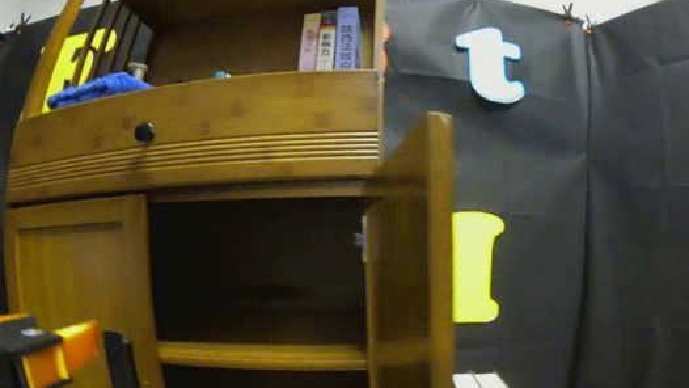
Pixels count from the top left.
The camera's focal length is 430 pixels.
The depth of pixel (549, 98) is 106 cm.
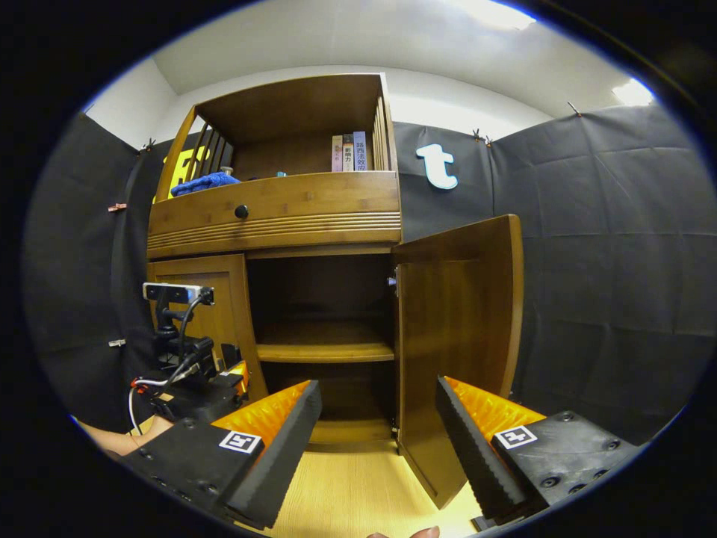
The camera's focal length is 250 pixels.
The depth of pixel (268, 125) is 65 cm.
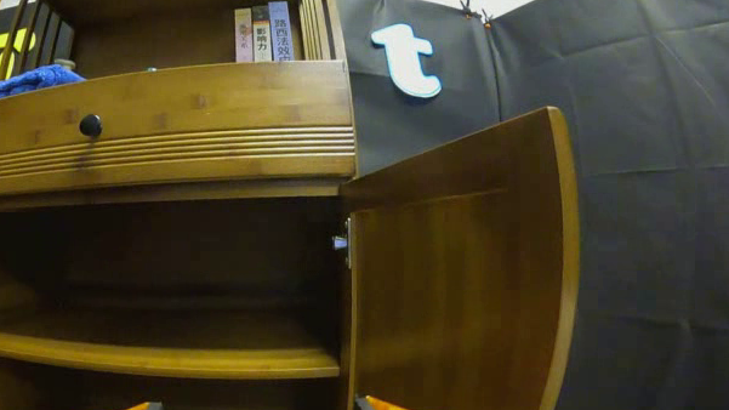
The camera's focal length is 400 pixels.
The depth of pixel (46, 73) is 36 cm.
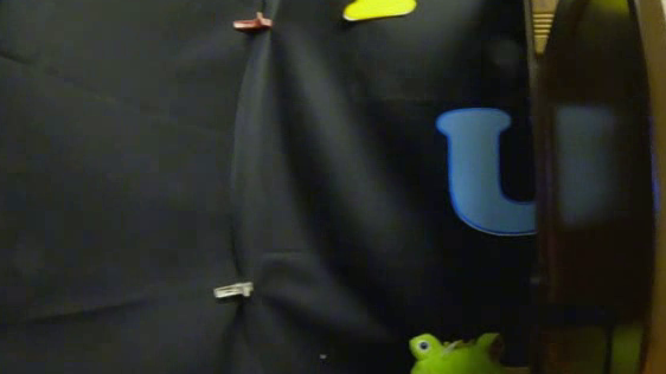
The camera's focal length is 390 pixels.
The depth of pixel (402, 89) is 84 cm.
